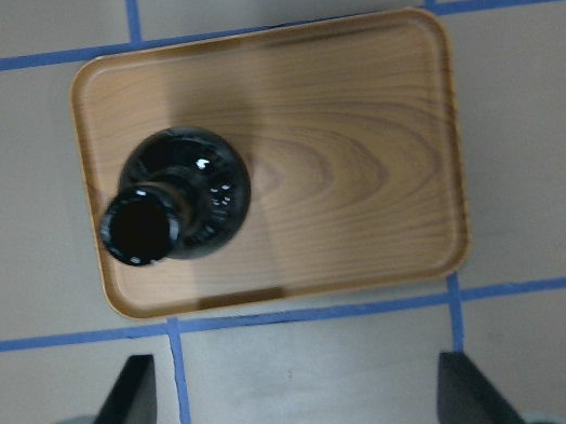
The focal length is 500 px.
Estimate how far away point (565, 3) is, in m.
0.406
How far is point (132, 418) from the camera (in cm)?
12.2
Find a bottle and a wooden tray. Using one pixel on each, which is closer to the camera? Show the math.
Bottle: at (180, 203), depth: about 24.9 cm
Wooden tray: at (336, 109), depth: about 41.3 cm
Depths: 24.9 < 41.3
Answer: bottle
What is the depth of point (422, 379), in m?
0.437
